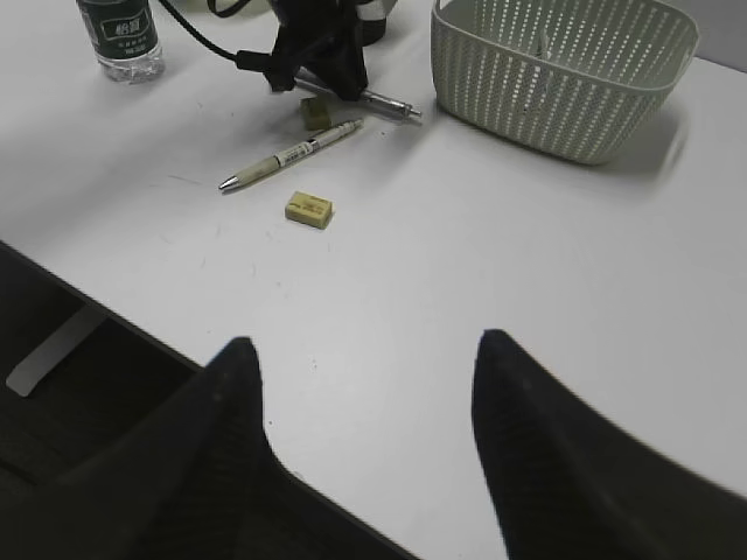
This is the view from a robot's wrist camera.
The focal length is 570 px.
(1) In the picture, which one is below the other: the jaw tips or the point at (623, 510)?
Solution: In the picture, the point at (623, 510) is below the jaw tips.
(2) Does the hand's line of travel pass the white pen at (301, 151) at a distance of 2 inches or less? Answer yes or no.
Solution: No
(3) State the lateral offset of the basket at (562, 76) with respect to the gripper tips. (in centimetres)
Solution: Maybe 15.2 centimetres to the right.
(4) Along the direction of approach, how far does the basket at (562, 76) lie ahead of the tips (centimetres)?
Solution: 35.0 centimetres in the pointing direction.
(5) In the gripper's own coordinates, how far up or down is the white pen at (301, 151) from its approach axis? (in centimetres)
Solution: Move 4.5 centimetres down.
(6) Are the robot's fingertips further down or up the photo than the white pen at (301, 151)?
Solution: The robot's fingertips are further down in the photo.
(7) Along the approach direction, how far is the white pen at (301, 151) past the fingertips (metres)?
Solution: Looks like 0.382 metres.
